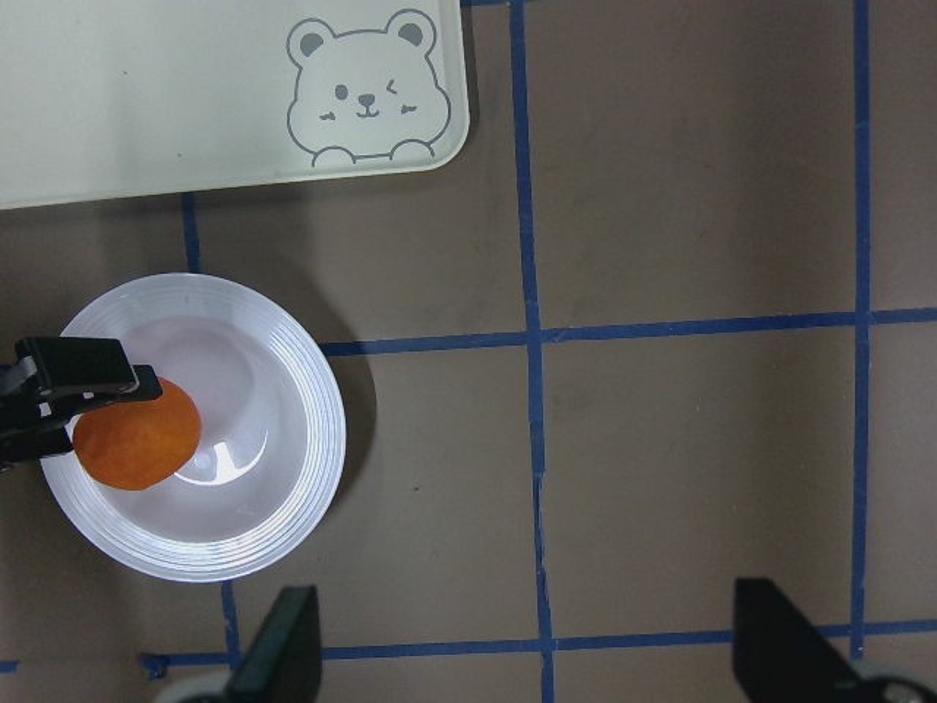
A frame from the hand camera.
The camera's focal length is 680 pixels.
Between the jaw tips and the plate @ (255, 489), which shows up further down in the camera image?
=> the jaw tips
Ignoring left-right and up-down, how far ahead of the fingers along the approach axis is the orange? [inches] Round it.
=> 11 inches
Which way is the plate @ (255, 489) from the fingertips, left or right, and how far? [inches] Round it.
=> left by 7 inches
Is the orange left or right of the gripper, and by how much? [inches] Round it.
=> left by 9 inches
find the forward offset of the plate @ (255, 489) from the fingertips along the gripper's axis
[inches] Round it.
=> 13 inches
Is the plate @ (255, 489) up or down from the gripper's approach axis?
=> down
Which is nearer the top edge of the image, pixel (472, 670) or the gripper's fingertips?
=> the gripper's fingertips
